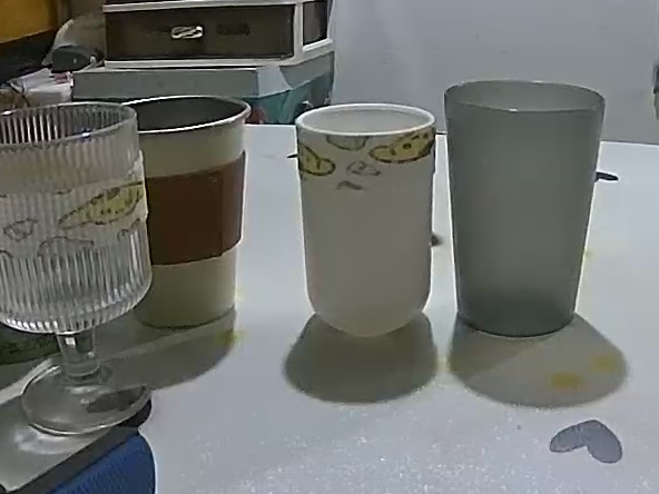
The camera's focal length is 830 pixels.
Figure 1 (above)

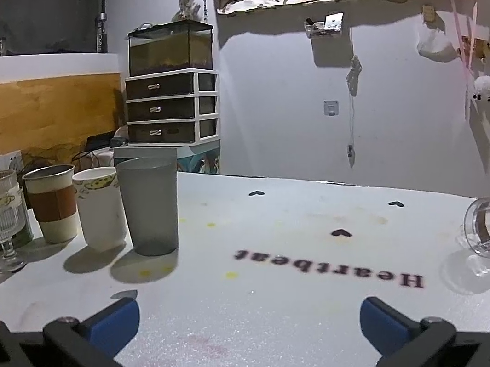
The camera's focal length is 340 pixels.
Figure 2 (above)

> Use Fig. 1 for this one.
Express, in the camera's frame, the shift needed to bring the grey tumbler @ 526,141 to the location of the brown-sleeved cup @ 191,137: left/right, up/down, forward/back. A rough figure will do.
left: 149 millimetres, then up: 4 millimetres, then forward: 7 millimetres
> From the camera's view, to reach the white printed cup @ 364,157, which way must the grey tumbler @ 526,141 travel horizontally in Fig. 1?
left
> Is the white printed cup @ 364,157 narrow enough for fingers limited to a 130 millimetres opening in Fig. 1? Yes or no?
yes
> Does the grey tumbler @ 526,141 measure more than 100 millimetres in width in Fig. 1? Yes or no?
no
